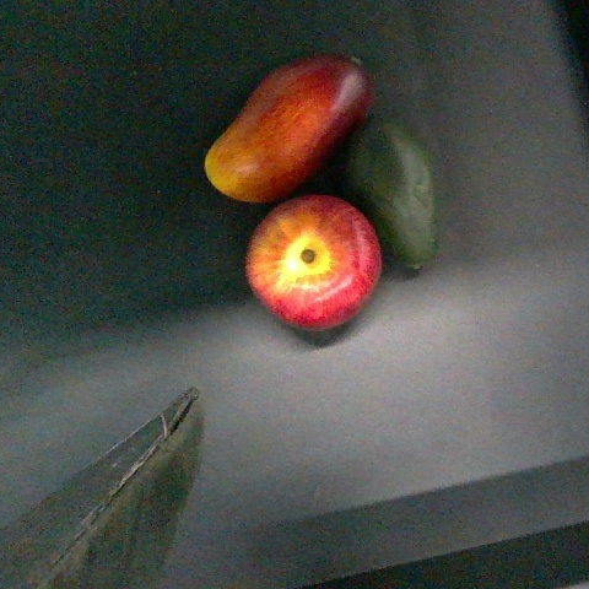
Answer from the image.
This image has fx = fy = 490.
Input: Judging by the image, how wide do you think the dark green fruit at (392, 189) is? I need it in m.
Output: Around 0.046 m.
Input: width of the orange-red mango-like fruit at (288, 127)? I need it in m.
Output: Around 0.061 m.
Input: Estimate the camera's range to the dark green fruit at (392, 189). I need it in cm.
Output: Around 27.8 cm.
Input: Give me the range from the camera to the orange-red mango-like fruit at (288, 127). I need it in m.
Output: Around 0.278 m.
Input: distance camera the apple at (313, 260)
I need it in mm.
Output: Around 254 mm.
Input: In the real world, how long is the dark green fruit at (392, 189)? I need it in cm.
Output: Around 8.0 cm.
